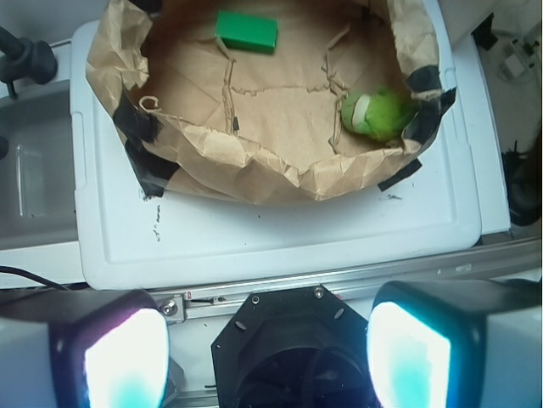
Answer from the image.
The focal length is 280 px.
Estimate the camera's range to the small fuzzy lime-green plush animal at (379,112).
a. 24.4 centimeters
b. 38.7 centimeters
a.
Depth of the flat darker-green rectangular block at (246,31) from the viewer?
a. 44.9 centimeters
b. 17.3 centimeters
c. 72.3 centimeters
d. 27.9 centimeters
d.
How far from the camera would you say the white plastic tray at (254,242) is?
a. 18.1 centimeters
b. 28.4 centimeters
b.
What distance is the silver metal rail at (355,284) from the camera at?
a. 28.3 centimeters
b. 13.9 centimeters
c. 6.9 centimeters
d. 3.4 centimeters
a.
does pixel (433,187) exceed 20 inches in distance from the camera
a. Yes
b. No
b.
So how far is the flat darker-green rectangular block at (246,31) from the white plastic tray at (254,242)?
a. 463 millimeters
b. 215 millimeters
b.
